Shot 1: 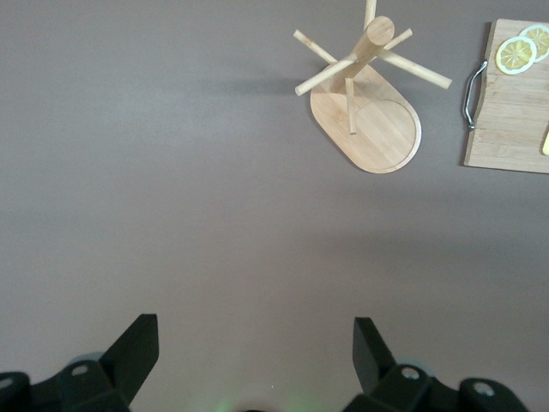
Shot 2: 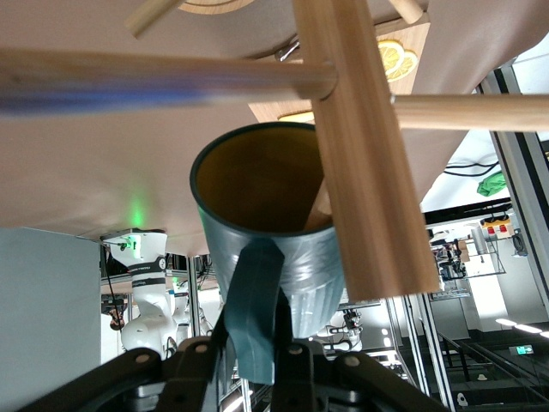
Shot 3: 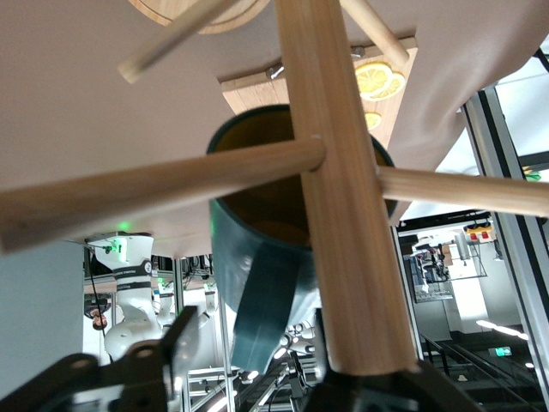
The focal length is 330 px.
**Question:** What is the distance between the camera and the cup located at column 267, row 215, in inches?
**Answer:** 6.5 in.

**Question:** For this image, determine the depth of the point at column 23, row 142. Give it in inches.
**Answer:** It's roughly 19.2 in from the lens.

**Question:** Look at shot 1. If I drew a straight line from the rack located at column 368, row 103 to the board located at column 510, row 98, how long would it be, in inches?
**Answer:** Around 9.4 in, point to point.

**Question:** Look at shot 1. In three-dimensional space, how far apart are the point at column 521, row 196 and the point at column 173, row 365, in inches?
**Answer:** My estimate is 29.7 in.

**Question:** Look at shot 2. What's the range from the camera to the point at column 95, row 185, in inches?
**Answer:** About 28.1 in from the camera.

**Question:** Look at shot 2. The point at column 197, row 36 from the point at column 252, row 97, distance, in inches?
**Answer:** It's about 13.3 in.

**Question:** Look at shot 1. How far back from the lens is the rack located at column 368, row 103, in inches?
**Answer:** It's about 22.5 in away.

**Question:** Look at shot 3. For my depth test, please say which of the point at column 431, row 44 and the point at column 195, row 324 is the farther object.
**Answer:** The point at column 431, row 44 is more distant.

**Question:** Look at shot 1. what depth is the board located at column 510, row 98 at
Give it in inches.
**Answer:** Its depth is about 21.9 in.

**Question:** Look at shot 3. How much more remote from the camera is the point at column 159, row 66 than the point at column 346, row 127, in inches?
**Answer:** Roughly 10.9 in.

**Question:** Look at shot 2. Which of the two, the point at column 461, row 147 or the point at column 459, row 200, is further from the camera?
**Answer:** The point at column 459, row 200 lies farther out.

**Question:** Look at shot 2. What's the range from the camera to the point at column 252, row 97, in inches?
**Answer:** Somewhere near 3.1 in.

